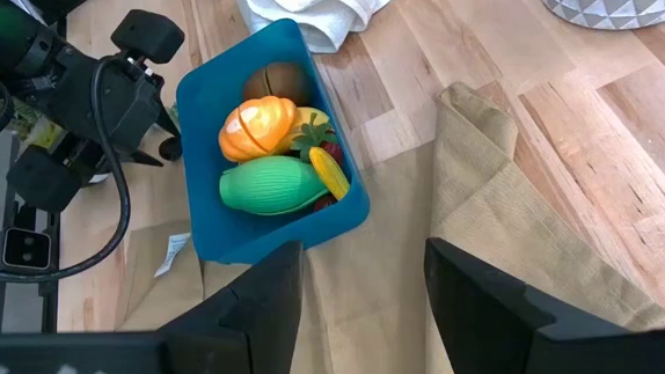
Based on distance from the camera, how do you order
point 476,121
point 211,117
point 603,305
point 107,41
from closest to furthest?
point 603,305 → point 476,121 → point 211,117 → point 107,41

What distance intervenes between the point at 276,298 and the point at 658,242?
0.262 metres

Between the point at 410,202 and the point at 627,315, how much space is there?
0.149 m

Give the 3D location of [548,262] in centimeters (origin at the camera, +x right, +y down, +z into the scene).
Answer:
(14.1, 4.9, 24.3)

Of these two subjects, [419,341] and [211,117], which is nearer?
[419,341]

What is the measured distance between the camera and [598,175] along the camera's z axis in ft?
0.828

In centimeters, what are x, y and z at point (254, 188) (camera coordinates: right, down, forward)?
(-6.1, 0.1, 29.2)

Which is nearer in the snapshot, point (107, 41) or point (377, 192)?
point (377, 192)

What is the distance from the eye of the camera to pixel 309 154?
28.7cm

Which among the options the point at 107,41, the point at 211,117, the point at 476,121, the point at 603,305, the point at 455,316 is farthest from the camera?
the point at 107,41

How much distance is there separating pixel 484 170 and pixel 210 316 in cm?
23.9

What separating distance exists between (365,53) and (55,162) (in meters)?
0.272

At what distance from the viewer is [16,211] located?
1.467 ft

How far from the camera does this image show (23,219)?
1.436ft

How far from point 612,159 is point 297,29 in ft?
0.846

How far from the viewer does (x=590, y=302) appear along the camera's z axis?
0.227 metres

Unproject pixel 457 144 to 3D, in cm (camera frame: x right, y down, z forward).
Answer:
(9.2, -3.2, 27.8)

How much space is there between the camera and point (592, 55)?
0.281 m

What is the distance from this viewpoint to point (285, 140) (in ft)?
0.999

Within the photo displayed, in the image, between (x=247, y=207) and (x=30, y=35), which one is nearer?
(x=30, y=35)

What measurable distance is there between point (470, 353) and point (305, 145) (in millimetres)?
231

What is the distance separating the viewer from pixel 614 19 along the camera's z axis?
0.268m

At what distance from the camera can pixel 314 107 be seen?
1.100ft
